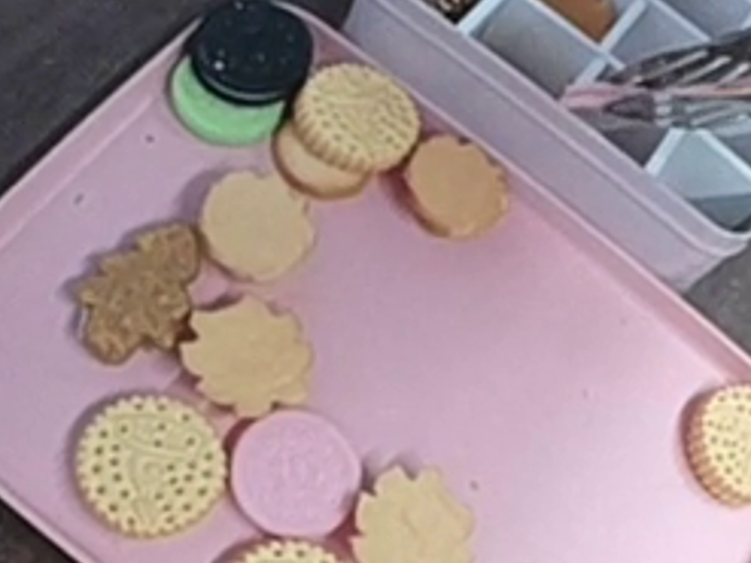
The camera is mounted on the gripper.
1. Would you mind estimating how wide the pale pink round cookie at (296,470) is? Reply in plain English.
Side to side, the width of the pale pink round cookie at (296,470) is about 4.3 cm.
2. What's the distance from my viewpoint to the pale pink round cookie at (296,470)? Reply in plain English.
The range from the camera to the pale pink round cookie at (296,470) is 33.6 cm.
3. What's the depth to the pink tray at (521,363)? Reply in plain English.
The pink tray at (521,363) appears at a camera distance of 37.7 cm.
